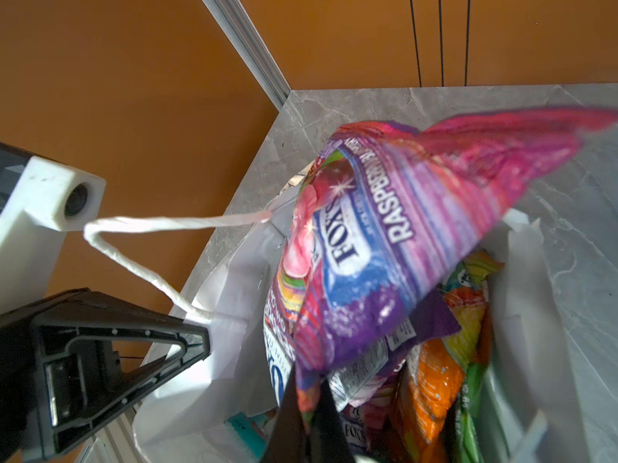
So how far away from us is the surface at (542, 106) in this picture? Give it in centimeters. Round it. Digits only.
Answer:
37
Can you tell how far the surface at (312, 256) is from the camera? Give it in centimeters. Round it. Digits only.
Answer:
8
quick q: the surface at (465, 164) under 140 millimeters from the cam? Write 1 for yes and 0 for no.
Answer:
1
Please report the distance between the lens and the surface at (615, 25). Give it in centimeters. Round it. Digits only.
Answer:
29
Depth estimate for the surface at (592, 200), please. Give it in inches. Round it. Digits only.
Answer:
12
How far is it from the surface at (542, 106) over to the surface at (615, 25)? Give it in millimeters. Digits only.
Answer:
92
